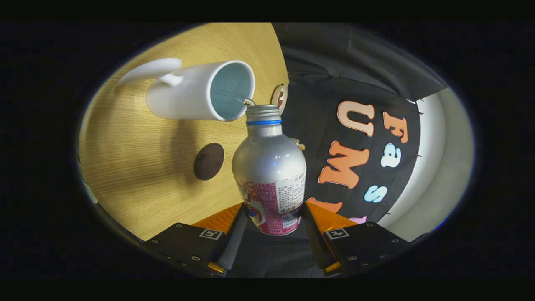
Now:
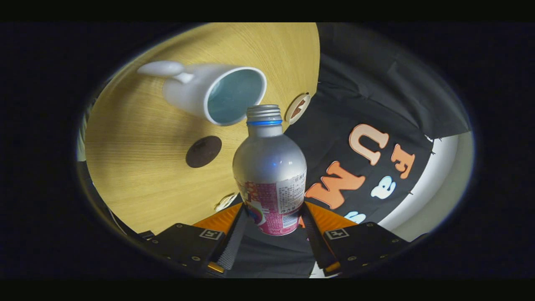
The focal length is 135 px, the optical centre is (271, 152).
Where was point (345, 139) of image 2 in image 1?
[334, 119]
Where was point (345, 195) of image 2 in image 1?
[357, 171]
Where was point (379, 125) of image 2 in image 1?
[360, 98]
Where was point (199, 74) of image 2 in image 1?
[188, 74]
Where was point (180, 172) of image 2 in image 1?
[194, 187]
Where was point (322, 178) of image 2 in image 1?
[328, 160]
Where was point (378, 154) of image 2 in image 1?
[370, 125]
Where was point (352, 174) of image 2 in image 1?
[355, 150]
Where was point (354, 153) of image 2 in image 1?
[348, 129]
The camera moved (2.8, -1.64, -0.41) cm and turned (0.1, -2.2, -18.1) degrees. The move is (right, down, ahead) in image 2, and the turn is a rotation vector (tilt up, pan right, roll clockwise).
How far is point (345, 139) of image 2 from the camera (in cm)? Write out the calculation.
Same point in image 1: (334, 119)
Lens distortion: too large to triangulate
Depth: about 77.6 cm
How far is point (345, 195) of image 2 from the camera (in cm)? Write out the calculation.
Same point in image 1: (357, 171)
Lens distortion: too large to triangulate
Depth: about 74.5 cm
